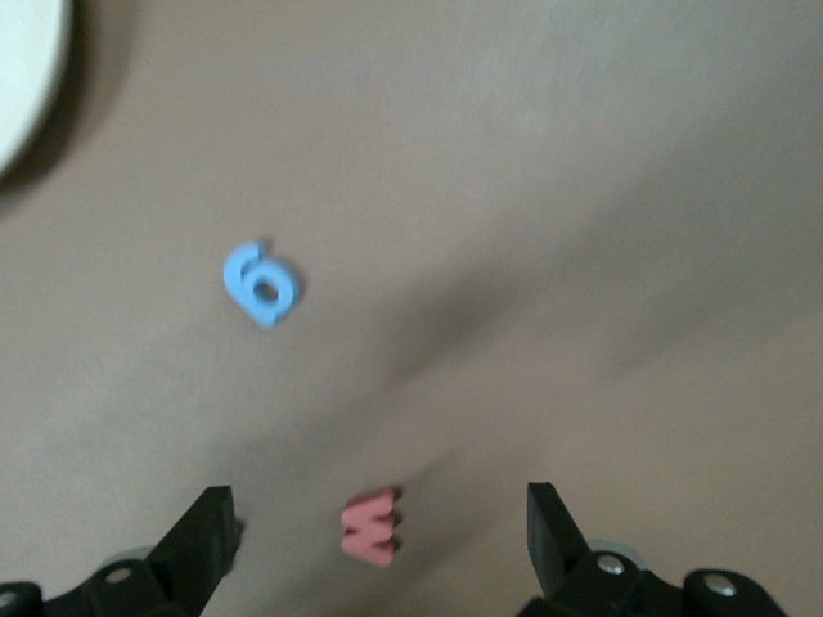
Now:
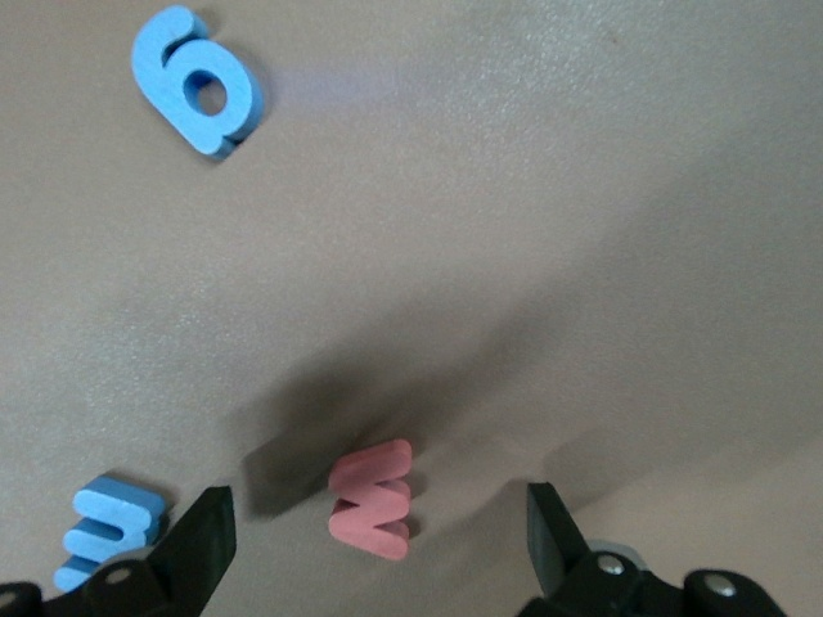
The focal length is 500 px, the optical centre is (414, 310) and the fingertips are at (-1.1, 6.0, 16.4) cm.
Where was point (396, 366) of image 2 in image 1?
[383, 433]
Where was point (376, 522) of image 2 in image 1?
[371, 543]
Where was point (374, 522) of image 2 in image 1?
[370, 543]
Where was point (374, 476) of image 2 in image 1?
[371, 513]
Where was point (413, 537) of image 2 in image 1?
[396, 551]
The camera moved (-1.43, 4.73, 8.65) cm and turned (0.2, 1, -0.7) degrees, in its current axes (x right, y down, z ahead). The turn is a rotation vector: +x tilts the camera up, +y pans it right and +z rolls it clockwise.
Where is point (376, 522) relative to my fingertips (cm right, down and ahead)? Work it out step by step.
In image 1: (371, 543)
Lens distortion: small
Corrected for the turn = (371, 543) rotated by (-0.2, -1, 0.7) degrees = (359, 545)
Shift in y = 545 - 522 = 23 px
Pixels from centre = 545 - 310 = 235 px
Depth = (focal length × move down - pixels from centre × move ahead) / shift = (500 × 4.73 - 235 × 8.65) / 23 = (2365 - 2032.75) / 23 = 332.25 / 23 = 14.4 cm
Right of the camera = (x - centre x) × depth / focal length = (376 - 414) × 14.4 / 500 = -1.1 cm
Down from the camera = (y - centre y) × depth / focal length = (522 - 310) × 14.4 / 500 = 6.1 cm
From the fingertips = (right, down, depth) - fingertips = (-1.1, 6.1, 14.4) - (-1.1, 6.0, 16.4) = (0.0, 0.1, -2.0) cm
Would the fingertips close on that exact spot? yes
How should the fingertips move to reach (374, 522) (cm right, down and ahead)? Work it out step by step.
In image 1: (370, 543)
Lens distortion: small
Corrected for the turn = (370, 543) rotated by (-0.2, -1, 0.7) degrees = (358, 545)
Shift in y = 545 - 522 = 23 px
Pixels from centre = 545 - 310 = 235 px
Depth = (focal length × move down - pixels from centre × move ahead) / shift = (500 × 4.73 - 235 × 8.65) / 23 = (2365 - 2032.75) / 23 = 332.25 / 23 = 14.4 cm
Right of the camera = (x - centre x) × depth / focal length = (374 - 414) × 14.4 / 500 = -1.2 cm
Down from the camera = (y - centre y) × depth / focal length = (522 - 310) × 14.4 / 500 = 6.1 cm
From the fingertips = (right, down, depth) - fingertips = (-1.2, 6.1, 14.4) - (-1.1, 6.0, 16.4) = (-0.1, 0.1, -2.0) cm
Would the fingertips close on that exact spot? yes
